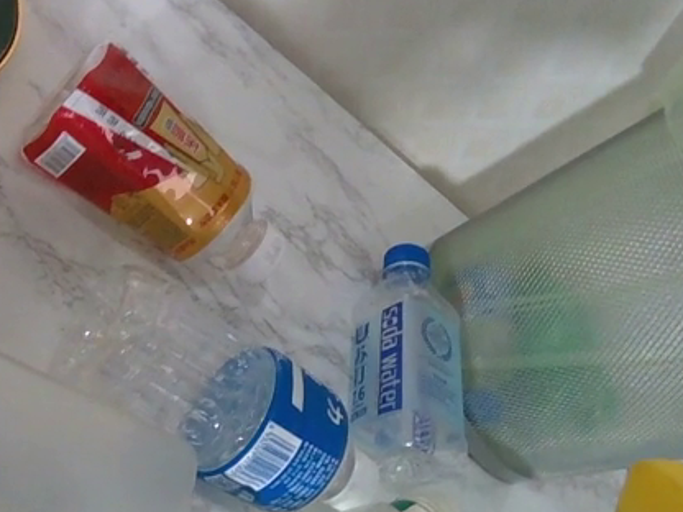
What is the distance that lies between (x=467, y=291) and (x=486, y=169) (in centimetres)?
21.5

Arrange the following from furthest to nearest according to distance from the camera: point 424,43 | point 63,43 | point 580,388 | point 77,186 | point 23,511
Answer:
point 424,43, point 580,388, point 63,43, point 77,186, point 23,511

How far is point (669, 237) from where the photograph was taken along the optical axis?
14.63 inches

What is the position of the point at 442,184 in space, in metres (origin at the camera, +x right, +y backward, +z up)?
(0.099, -0.651, 0.070)

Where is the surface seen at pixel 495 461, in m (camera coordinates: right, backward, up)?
(0.113, -0.476, -0.152)

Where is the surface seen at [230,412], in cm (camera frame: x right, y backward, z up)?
(-4.6, -26.2, -6.5)

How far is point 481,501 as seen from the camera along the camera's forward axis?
18.31 inches

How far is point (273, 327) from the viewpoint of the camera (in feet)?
1.211

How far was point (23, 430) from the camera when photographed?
182 mm

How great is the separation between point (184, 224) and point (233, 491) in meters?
0.120

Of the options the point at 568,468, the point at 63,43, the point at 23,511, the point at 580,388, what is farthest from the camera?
the point at 568,468

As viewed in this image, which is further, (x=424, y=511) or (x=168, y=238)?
(x=424, y=511)

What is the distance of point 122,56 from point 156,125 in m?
0.034

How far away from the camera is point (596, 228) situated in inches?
16.07

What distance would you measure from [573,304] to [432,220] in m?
0.210

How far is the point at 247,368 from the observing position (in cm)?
27.4

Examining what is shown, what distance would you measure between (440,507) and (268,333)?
13.4 centimetres

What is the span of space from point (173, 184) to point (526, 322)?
0.253 m

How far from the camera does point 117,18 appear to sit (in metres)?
0.376

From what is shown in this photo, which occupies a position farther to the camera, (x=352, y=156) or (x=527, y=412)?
(x=352, y=156)

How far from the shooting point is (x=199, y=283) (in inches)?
13.30

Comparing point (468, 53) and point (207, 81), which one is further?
point (468, 53)

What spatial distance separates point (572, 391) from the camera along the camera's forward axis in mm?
417
